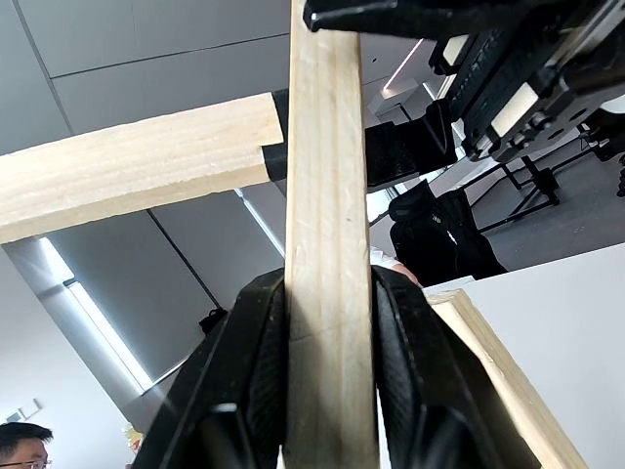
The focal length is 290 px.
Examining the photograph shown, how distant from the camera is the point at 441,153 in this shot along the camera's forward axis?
0.479 ft

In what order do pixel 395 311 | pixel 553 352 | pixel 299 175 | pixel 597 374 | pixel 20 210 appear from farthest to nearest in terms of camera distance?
pixel 553 352 → pixel 597 374 → pixel 20 210 → pixel 299 175 → pixel 395 311

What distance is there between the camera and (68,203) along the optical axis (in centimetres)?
11.0

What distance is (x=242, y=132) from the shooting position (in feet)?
0.37

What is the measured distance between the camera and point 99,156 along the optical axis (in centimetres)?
11.4

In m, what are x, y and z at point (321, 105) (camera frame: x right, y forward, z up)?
(0.000, 0.095, 0.048)

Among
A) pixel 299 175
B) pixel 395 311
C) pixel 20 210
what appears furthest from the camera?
pixel 20 210

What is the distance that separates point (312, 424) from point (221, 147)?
0.322 feet

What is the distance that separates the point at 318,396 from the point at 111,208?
0.10 m

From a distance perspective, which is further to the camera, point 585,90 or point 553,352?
point 553,352

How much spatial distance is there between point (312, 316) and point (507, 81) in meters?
0.12

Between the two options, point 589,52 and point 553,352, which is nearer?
point 589,52

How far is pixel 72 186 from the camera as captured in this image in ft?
0.37

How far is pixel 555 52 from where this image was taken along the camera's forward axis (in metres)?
0.10

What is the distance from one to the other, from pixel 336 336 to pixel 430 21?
9.0 centimetres

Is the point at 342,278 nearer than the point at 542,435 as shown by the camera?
Yes

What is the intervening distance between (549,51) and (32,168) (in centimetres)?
19.3

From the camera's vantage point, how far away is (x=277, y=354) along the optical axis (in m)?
0.07

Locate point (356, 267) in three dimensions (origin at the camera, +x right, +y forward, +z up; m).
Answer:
(0.009, 0.080, -0.004)

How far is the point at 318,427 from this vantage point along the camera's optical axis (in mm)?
70

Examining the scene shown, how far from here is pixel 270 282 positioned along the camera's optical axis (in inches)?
3.15

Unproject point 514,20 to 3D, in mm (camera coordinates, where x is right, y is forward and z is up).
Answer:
(60, 93, 74)

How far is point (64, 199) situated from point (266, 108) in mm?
83
